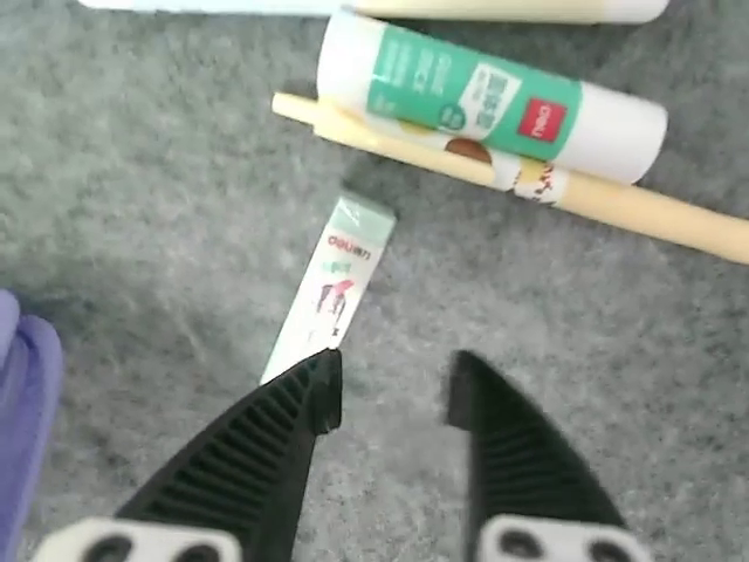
Measured end to end, the glue stick at [380, 69] is approximately 9 cm.
The depth at the beige pen at [630, 207] is 14 cm.
From where the picture was taken, the glue stick at [380, 69] is about 13 cm away.
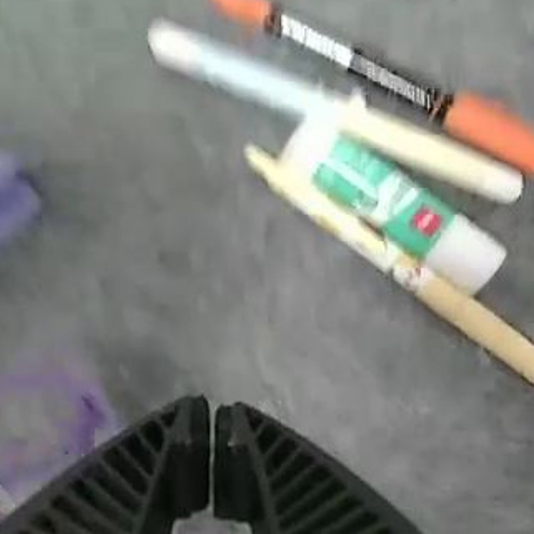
The depth at the pencil at [448, 301] is 25 cm.
From where the picture was taken, the orange marker is about 26 cm away.
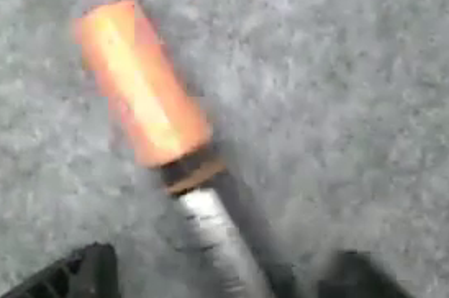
The depth at the orange cap is 10 cm.
